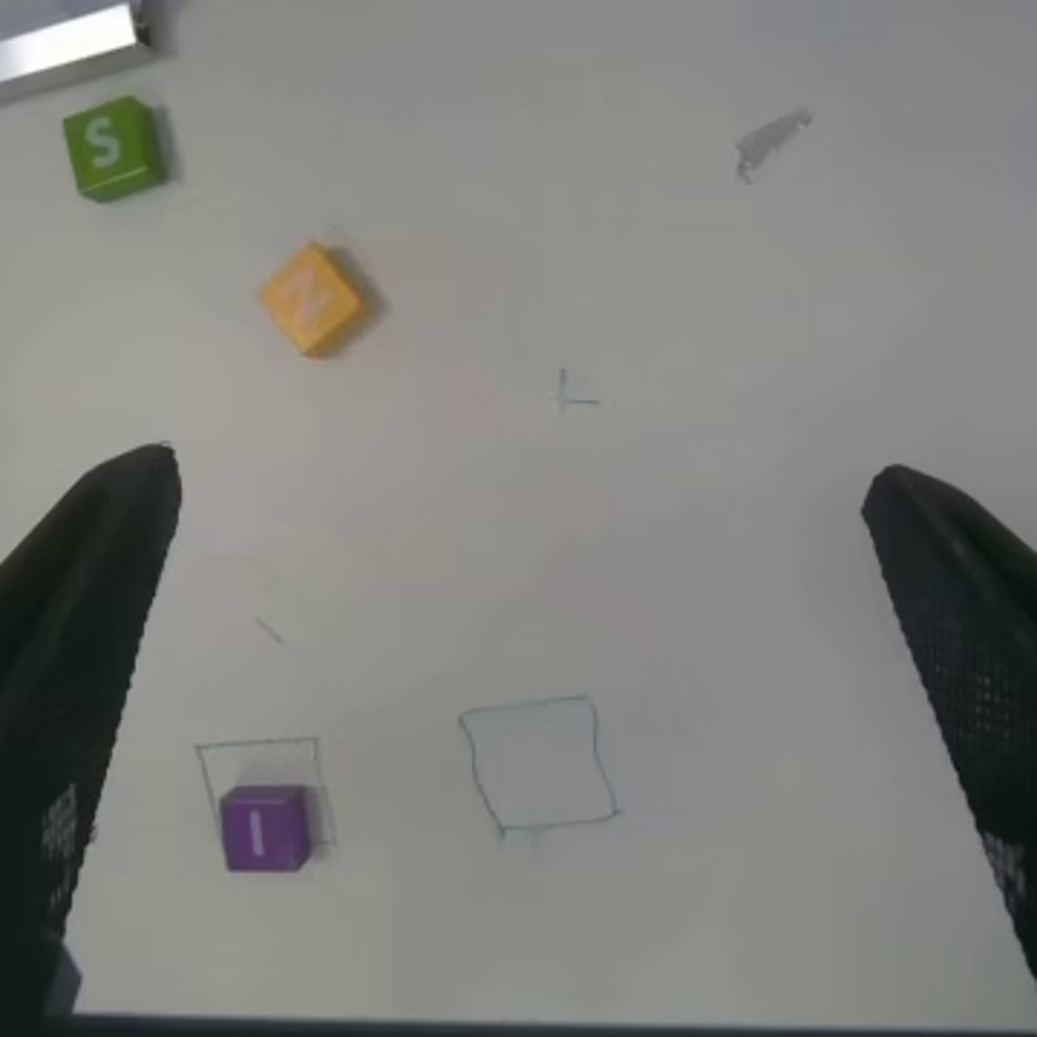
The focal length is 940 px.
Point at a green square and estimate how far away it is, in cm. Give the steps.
Location: (113, 142)
Opposite edges: (103, 106), (126, 195)
Size in pixels = sqrt((126 - 103)^2 + (195 - 106)^2) = 92 px
True size: about 3.2 cm
Depth = focal length * true size / size in pixels = 940 * 3.2 / 92 = 32.7 cm
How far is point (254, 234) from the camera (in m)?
0.354
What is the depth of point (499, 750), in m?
0.351
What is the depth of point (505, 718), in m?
0.350
